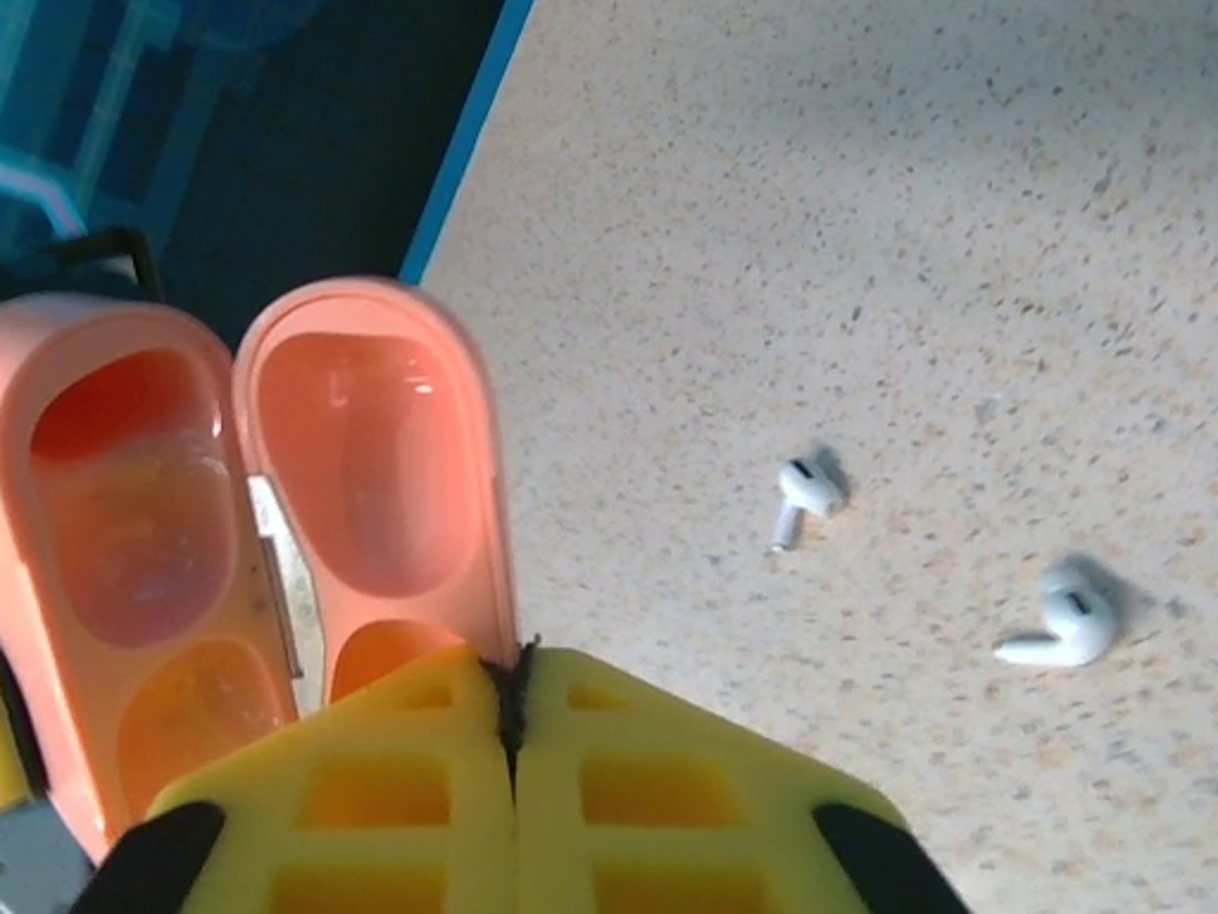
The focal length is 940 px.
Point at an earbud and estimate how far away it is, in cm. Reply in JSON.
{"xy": [1076, 610], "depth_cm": 22.4}
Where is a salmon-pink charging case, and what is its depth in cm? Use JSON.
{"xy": [103, 436], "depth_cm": 8.6}
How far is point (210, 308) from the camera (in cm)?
70.1
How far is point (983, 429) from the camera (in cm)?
27.3
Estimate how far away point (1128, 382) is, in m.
0.24
